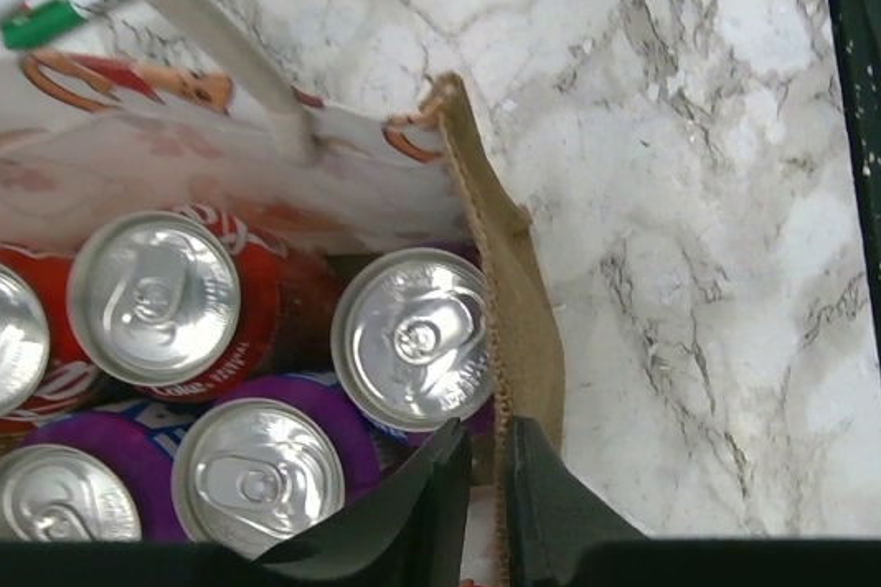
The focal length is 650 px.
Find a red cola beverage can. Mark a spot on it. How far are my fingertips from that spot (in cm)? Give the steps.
Where the fingertips would meet: at (487, 432), depth ≈ 14.9 cm
Red cola beverage can: at (188, 300), depth ≈ 19.8 cm
Ahead = object depth − fingertip depth = 19.8 − 14.9 = 4.9 cm
Right of the fingertips ≈ -9.4 cm
Down from the fingertips ≈ -3.4 cm
Total distance = √(ahead² + right² + down²) = √(4.9² + (-9.4)² + (-3.4)²) = 11.1 cm
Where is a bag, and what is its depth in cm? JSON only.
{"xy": [93, 137], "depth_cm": 19.9}
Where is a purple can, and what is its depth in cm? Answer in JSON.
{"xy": [134, 434], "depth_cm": 20.8}
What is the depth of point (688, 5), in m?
0.299
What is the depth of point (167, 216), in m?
0.198
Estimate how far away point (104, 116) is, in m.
0.189
